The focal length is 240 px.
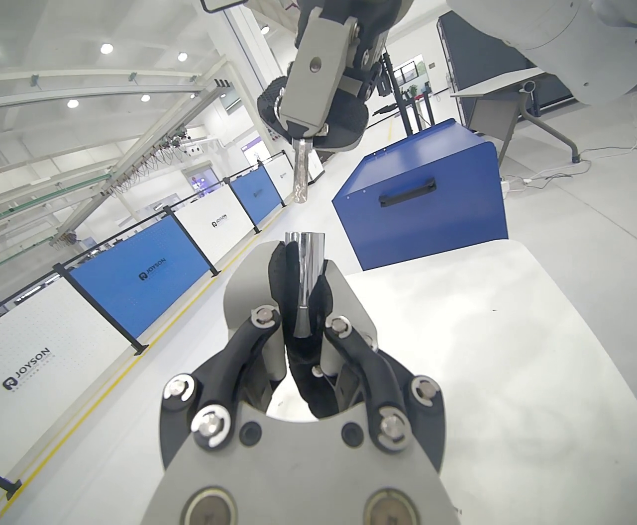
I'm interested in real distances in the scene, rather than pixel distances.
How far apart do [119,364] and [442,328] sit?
10.684 feet

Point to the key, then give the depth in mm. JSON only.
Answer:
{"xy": [301, 174], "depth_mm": 126}

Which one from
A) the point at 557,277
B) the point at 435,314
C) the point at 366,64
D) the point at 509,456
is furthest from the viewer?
the point at 557,277

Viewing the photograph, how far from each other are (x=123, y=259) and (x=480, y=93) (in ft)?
12.540

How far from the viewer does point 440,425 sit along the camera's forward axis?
63 millimetres

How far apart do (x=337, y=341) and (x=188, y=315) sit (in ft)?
10.126

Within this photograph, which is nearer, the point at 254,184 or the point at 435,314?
the point at 435,314

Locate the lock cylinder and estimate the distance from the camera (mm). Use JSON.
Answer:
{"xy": [309, 258], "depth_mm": 111}

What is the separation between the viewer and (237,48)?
4.316 meters

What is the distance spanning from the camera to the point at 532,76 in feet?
4.780

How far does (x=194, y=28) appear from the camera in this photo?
4164 mm

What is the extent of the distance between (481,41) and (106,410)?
18.647 ft

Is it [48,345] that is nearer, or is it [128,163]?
[48,345]

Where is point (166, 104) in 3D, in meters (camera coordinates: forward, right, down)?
(5.263, -3.182, -3.762)

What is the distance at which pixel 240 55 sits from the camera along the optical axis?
4.401 meters

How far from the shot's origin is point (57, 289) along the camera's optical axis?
89.02 inches

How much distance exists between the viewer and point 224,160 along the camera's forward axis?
22.531ft

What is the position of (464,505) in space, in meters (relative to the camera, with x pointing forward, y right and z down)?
(0.225, 0.167, 0.251)

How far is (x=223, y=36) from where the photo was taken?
13.769 ft
